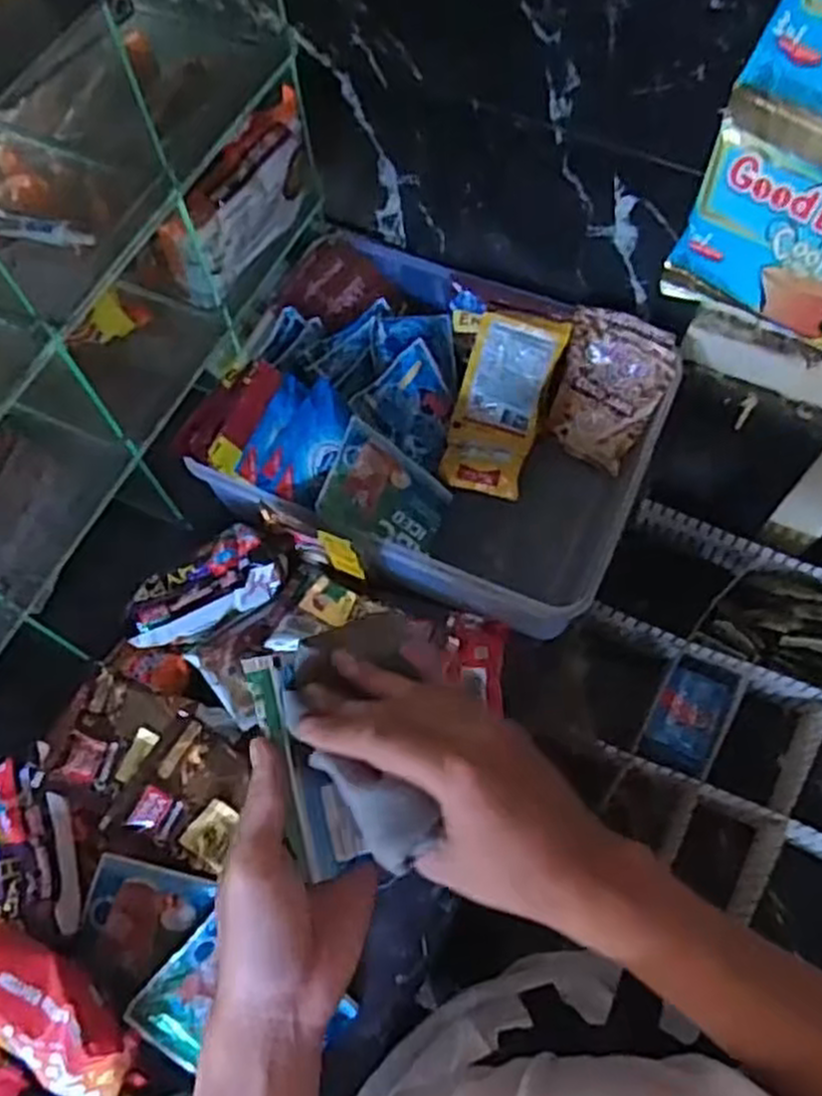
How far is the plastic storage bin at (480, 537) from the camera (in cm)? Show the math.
Endpoints: (185, 461), (680, 360)
True span ≈ 40.7 cm
Span in the image = √((680 - 185)² + (461 - 360)²) = 505 px
Focal length ≈ 790 px
Depth = focal length × true span / span in the image = 790 × 40.7 / 505 = 63.7 cm
